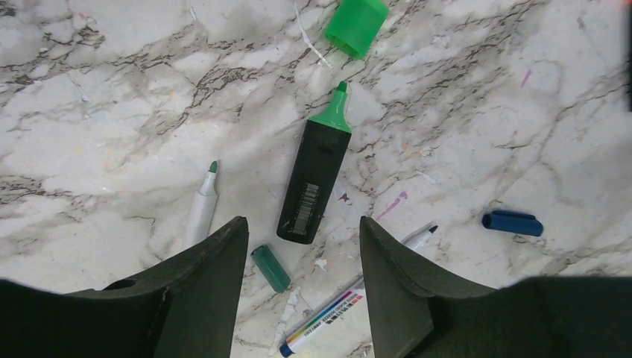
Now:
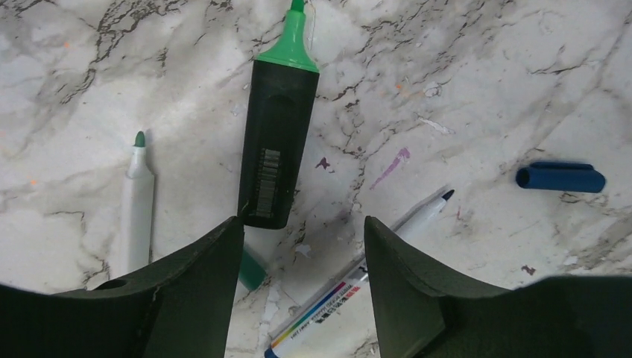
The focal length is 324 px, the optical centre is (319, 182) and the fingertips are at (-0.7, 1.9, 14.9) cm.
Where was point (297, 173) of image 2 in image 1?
[326, 203]
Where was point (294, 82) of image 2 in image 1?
[335, 138]
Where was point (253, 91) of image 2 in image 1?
[304, 141]
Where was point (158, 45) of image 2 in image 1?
[237, 101]
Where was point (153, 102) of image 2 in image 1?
[226, 140]
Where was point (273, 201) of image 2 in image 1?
[307, 222]
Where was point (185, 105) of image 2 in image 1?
[249, 145]
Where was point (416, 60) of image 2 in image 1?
[417, 130]
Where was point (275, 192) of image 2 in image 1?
[310, 216]
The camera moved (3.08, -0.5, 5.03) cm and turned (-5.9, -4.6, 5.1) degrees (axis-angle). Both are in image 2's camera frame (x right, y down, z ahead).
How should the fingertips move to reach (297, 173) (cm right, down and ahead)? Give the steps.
Match in image 1: (326, 203)
Lens distortion: small
Corrected for the turn = (326, 203) rotated by (5.9, 4.6, -5.1) degrees = (352, 168)
Shift in x = 352 − 297 = 55 px
Pixels from centre = 352 − 319 = 33 px
Depth = (focal length × move right − pixels from centre × move ahead) ÷ shift = (324 × 3.08 − 33 × 5.03) ÷ 55 = (997.92 − 165.99) ÷ 55 = 831.93 ÷ 55 = 15.1 cm
Right of the camera = (x − centre x) × depth ÷ focal length = (297 − 319) × 15.1 ÷ 324 = -1.0 cm
Down from the camera = (y − centre y) × depth ÷ focal length = (173 − 182) × 15.1 ÷ 324 = -0.4 cm
From the fingertips = (right, down, depth) − fingertips = (-1.0, -0.4, 15.1) − (-0.7, 1.9, 14.9) = (-0.3, -2.3, 0.2) cm
Between the fingers? no
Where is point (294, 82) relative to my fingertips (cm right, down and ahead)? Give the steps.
Match in image 1: (335, 138)
Lens distortion: small
Corrected for the turn = (335, 138) rotated by (5.9, 4.6, -5.1) degrees = (356, 101)
Shift in x = 356 − 294 = 62 px
Pixels from centre = 356 − 319 = 37 px
Depth = (focal length × move right − pixels from centre × move ahead) ÷ shift = (324 × 3.08 − 37 × 5.03) ÷ 62 = (997.92 − 186.11) ÷ 62 = 811.81 ÷ 62 = 13.1 cm
Right of the camera = (x − centre x) × depth ÷ focal length = (294 − 319) × 13.1 ÷ 324 = -1.0 cm
Down from the camera = (y − centre y) × depth ÷ focal length = (82 − 182) × 13.1 ÷ 324 = -4.0 cm
From the fingertips = (right, down, depth) − fingertips = (-1.0, -4.0, 13.1) − (-0.7, 1.9, 14.9) = (-0.3, -5.9, -1.8) cm
Between the fingers? no
